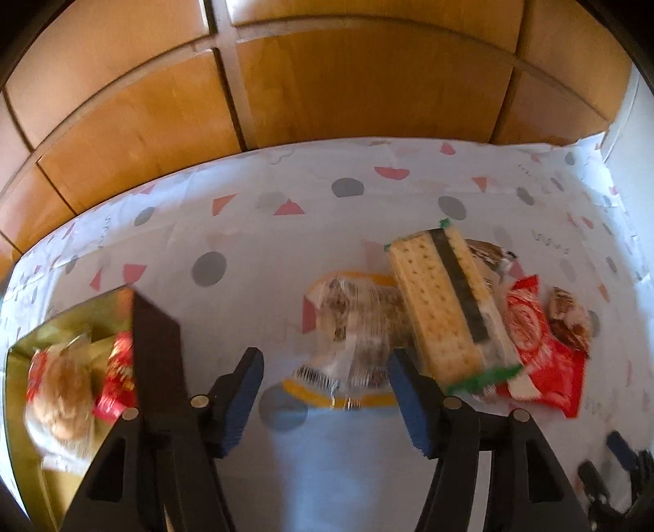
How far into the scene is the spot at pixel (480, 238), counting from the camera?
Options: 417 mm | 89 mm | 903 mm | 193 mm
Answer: 193 mm
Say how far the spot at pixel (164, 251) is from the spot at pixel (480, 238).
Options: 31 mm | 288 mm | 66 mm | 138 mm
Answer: 288 mm
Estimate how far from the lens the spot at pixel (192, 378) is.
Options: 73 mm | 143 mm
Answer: 143 mm
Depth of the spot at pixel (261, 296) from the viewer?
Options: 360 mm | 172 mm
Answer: 172 mm
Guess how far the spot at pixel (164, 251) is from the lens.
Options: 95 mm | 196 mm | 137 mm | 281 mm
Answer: 196 mm
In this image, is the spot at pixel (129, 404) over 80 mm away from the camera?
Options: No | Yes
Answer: Yes
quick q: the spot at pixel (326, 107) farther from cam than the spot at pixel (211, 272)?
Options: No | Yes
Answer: Yes
